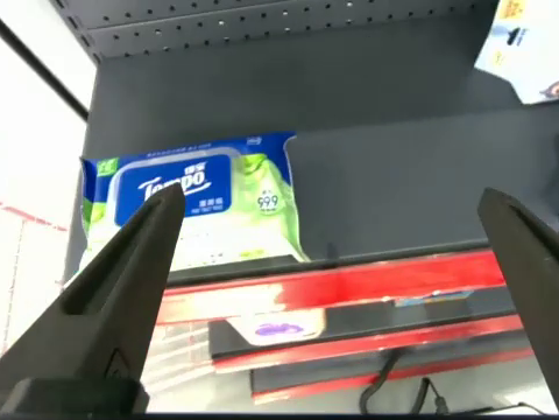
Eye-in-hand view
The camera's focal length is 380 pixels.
farther-by pixel (x=276, y=49) vs pixel (x=331, y=296)	0.12m
pixel (x=151, y=67) camera depth	0.47m
camera-to-pixel (x=113, y=186) distance	0.33m
distance camera to pixel (x=28, y=225)	0.84m
pixel (x=469, y=81) z distance from camera	0.40m
depth at pixel (x=412, y=182)	0.35m
